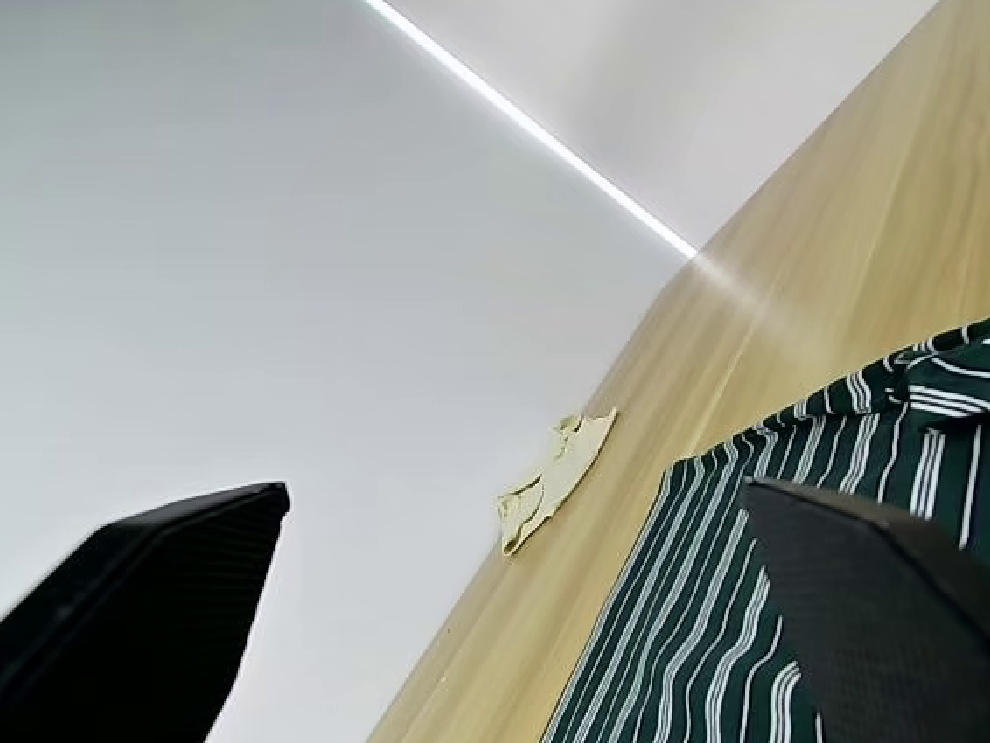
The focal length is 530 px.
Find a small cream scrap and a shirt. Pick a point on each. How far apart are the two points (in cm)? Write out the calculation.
Small cream scrap: at (553, 478), depth ≈ 70.4 cm
Shirt: at (718, 677), depth ≈ 23.4 cm
Difference in the image plane ≈ 5.2 cm
Depth difference = 70.4 − 23.4 = 47.0 cm
Total distance = √(difference in the image plane² + depth difference²) = √(5.2² + 47.0²) = 47.3 cm
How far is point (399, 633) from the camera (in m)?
0.689
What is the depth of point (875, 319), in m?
0.315
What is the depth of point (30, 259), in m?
0.649
